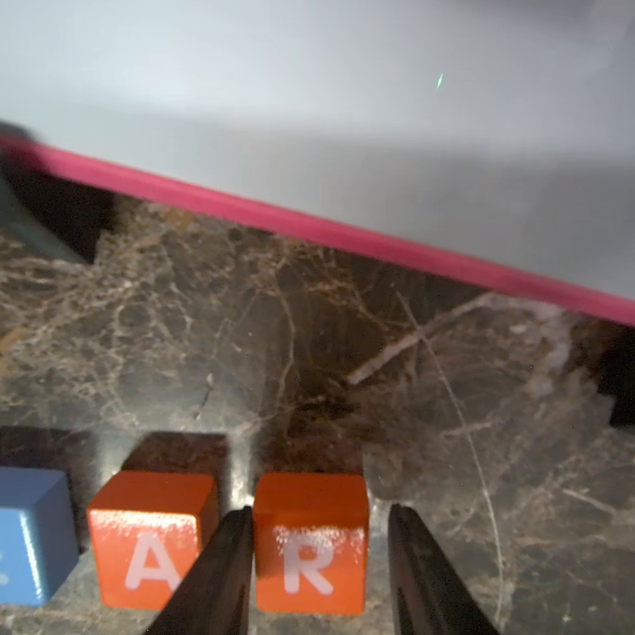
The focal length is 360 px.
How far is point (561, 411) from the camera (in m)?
0.10
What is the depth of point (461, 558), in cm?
10.8
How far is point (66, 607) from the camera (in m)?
0.12
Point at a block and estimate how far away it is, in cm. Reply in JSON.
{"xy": [310, 510], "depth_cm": 8.8}
